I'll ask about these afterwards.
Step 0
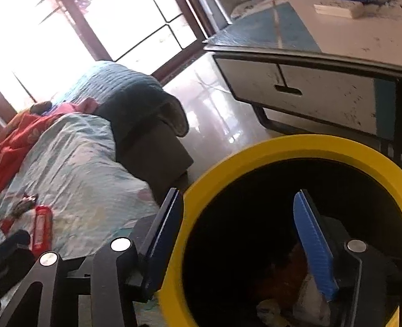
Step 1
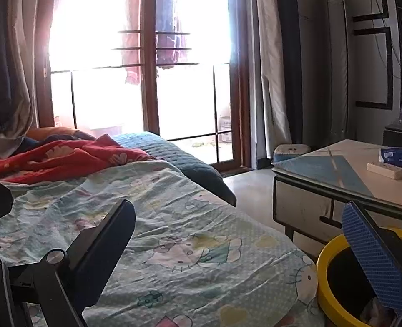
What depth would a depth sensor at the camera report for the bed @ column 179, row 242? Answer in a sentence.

That's 379 mm.

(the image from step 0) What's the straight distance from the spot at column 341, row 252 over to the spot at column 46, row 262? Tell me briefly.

~97 mm

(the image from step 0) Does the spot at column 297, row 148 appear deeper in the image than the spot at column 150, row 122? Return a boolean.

false

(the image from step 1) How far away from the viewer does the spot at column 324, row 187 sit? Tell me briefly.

862 mm.

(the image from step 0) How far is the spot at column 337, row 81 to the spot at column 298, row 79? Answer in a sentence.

It comes to 139 mm.

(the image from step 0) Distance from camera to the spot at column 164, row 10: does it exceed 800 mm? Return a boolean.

true

